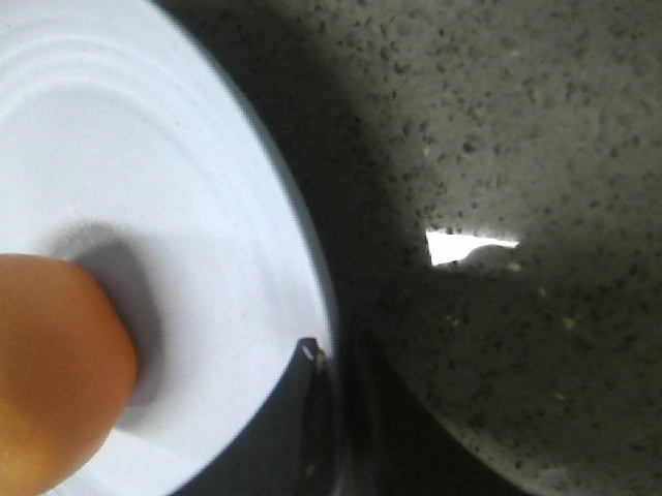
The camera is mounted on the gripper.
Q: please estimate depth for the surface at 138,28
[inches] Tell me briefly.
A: From where the picture was taken, the surface at 138,28 is about 5.1 inches away.
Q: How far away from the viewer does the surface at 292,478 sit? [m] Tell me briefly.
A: Looking through the camera, the surface at 292,478 is about 0.064 metres away.
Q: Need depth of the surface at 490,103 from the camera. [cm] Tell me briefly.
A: The range from the camera to the surface at 490,103 is 11.8 centimetres.
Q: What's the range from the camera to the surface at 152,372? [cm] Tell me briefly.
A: Relative to the camera, the surface at 152,372 sits at a depth of 16.0 centimetres.
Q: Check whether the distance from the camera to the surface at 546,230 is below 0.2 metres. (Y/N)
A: Y
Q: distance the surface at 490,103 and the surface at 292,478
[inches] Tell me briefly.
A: Straight-line distance, the surface at 490,103 to the surface at 292,478: 3.6 inches.
